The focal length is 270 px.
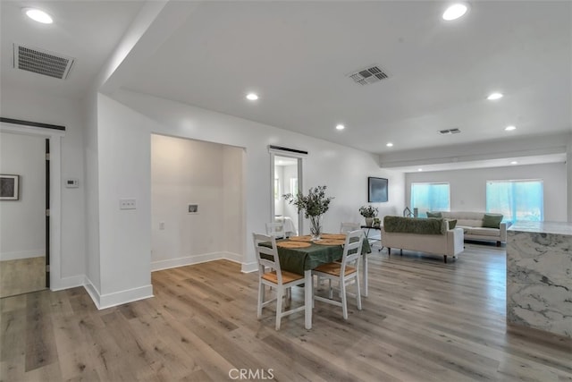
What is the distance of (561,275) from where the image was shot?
2479mm

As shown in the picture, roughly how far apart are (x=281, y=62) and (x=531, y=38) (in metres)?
2.18

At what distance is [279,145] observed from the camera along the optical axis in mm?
5328

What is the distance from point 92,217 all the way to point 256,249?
2.27 meters

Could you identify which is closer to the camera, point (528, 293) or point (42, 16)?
point (42, 16)

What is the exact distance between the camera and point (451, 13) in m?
2.00

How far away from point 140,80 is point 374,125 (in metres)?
3.98

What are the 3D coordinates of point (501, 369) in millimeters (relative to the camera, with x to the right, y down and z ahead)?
(1583, 1311, 2006)

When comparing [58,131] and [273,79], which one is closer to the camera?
[273,79]

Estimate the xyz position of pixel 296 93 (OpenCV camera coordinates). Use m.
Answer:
(0.14, -1.29, 3.62)

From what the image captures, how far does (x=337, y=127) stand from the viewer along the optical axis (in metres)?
5.40

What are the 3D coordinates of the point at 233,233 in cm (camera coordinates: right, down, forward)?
(-103, 85, 540)

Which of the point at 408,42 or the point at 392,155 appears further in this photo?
the point at 392,155

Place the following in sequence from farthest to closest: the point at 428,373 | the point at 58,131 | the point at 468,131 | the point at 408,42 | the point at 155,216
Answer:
the point at 468,131
the point at 155,216
the point at 58,131
the point at 408,42
the point at 428,373

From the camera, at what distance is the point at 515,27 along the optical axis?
2164 mm

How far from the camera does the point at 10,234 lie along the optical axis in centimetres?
587

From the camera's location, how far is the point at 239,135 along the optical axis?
183 inches

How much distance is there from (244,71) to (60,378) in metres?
3.05

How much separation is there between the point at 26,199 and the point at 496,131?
10.2m

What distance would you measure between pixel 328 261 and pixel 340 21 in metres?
2.21

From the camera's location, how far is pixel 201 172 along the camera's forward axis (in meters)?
5.36

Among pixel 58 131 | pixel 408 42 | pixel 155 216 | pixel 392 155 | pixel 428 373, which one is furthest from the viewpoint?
pixel 392 155

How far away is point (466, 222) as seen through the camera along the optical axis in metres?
8.23
